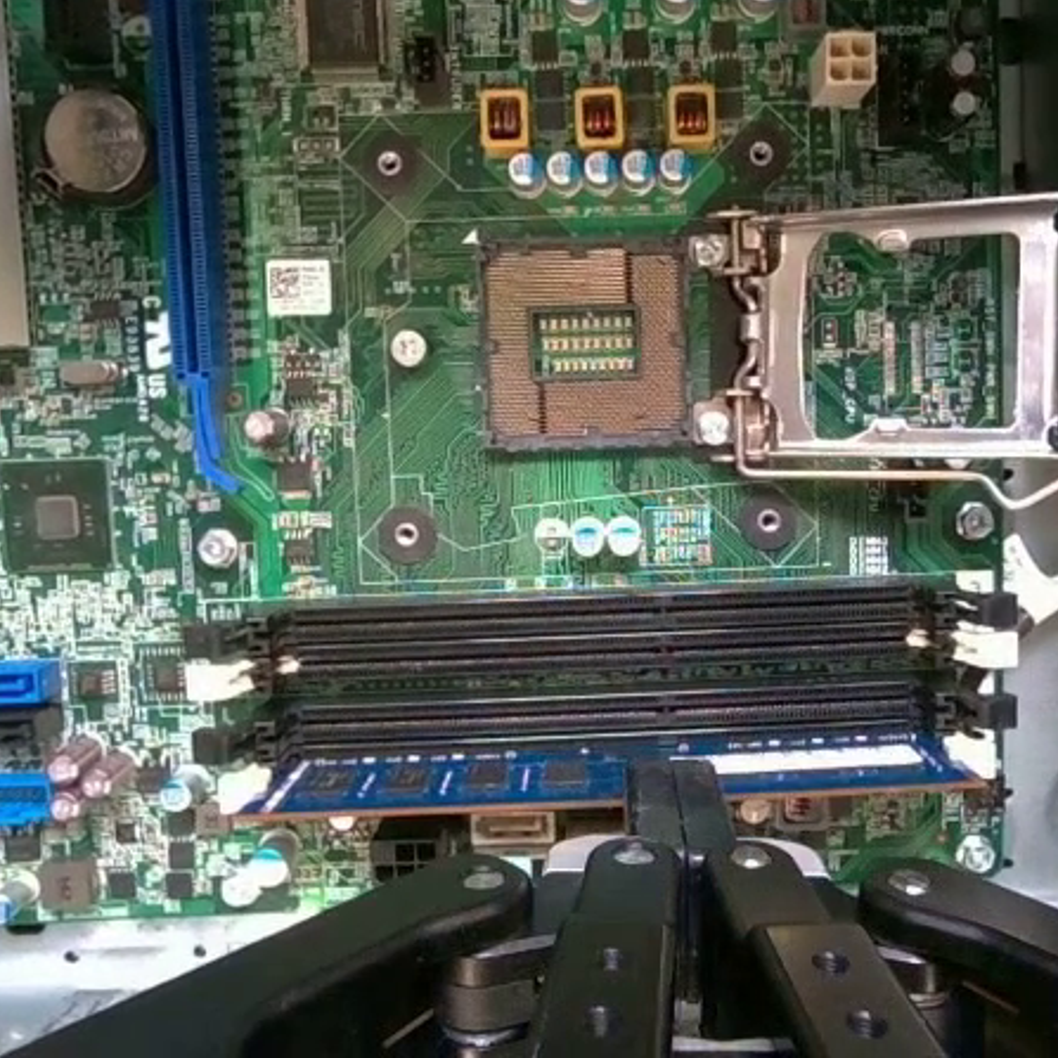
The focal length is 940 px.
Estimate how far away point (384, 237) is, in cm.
18.9
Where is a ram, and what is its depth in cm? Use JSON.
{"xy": [460, 779], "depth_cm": 18.2}
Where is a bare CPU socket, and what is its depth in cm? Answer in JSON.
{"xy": [590, 344], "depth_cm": 19.1}
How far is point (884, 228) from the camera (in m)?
0.18
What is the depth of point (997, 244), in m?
0.19
